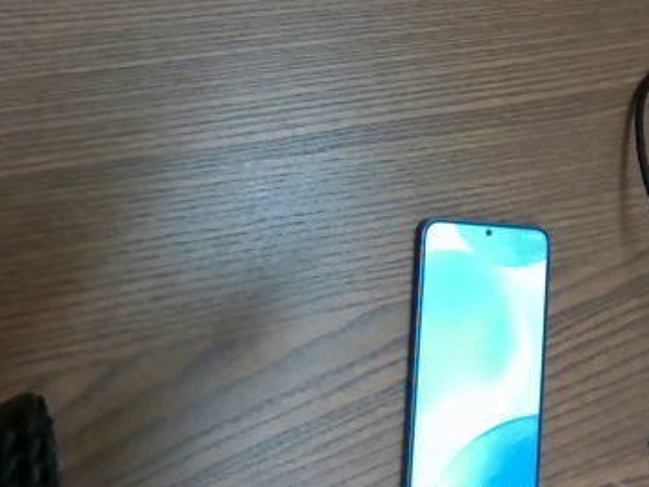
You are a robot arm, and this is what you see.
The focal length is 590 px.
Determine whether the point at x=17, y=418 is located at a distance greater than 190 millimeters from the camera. no
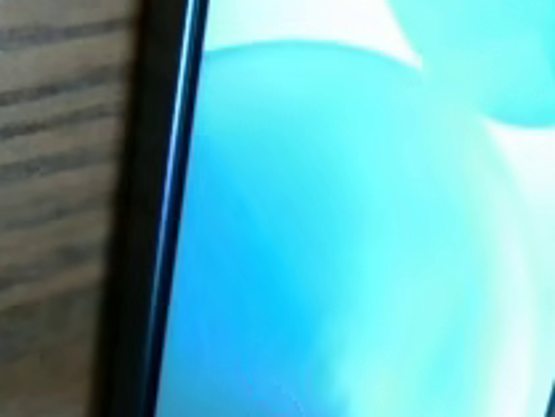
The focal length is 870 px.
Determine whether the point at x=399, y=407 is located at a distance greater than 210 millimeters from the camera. no
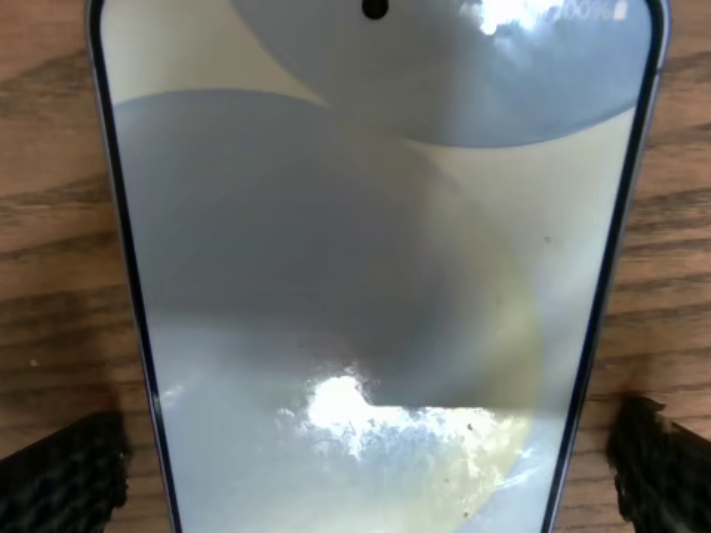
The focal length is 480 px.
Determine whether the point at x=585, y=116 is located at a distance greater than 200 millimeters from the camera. no
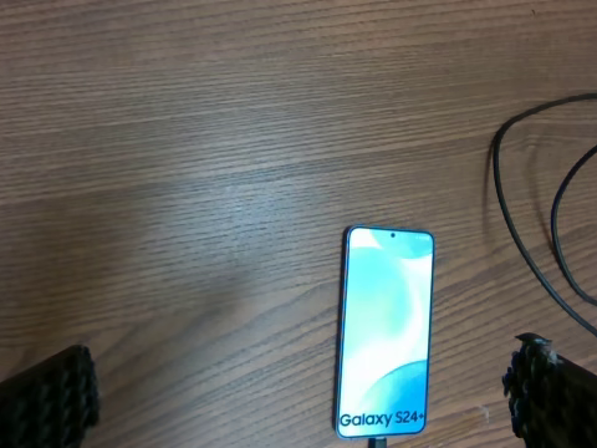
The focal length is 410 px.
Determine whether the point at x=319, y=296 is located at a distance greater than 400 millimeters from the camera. no
